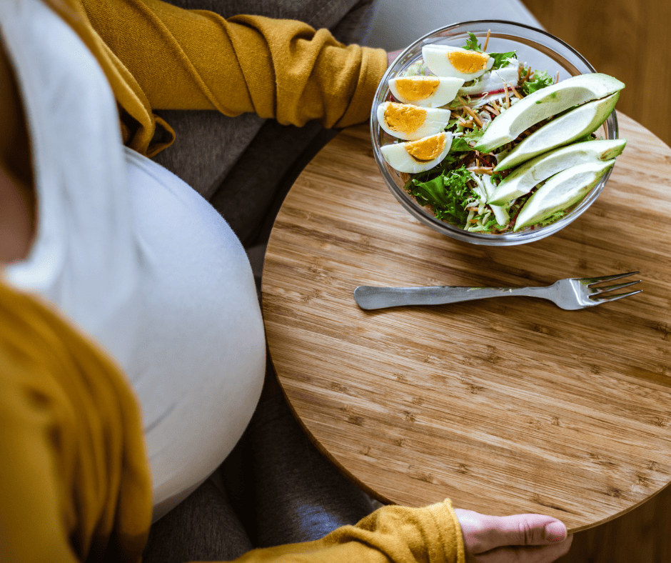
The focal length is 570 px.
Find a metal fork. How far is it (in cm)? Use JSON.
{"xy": [455, 295], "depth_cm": 38.0}
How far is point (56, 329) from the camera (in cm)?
23.8
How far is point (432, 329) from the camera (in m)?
0.38
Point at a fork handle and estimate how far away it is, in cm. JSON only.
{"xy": [432, 295], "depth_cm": 38.1}
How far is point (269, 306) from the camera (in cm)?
38.8
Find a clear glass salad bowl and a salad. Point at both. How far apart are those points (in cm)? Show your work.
Clear glass salad bowl: at (529, 54), depth ~ 41.4 cm
Salad: at (497, 138), depth ~ 35.5 cm
Offset across the image ~ 8.6 cm
Depth offset = 41.4 - 35.5 = 5.9 cm
Straight-line distance = sqrt(offset across the image**2 + depth offset**2) = sqrt(8.6**2 + 5.9**2) = 10.4 cm
